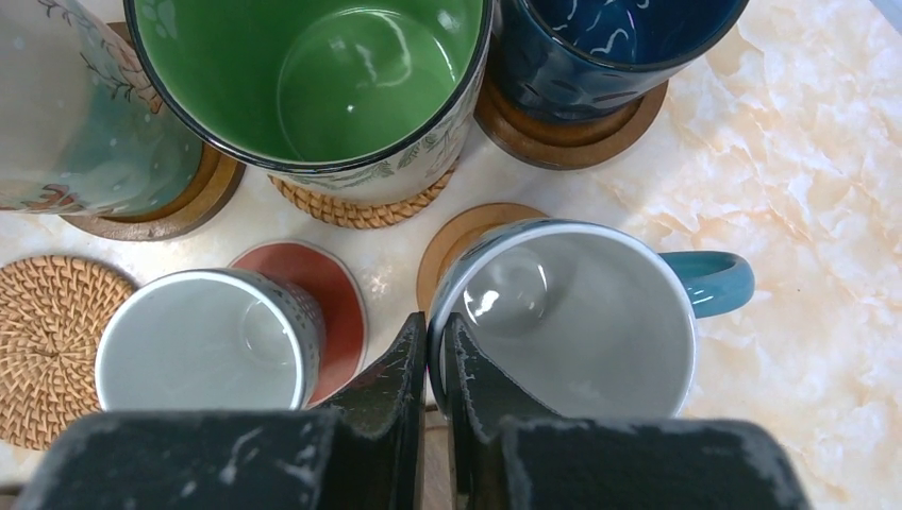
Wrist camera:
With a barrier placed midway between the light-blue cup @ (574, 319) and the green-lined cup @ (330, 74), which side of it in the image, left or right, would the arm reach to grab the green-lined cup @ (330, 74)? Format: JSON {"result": "left"}
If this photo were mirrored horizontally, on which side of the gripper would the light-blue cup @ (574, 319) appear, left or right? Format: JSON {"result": "left"}
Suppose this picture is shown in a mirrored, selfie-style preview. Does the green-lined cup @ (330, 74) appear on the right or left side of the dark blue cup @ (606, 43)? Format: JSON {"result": "right"}
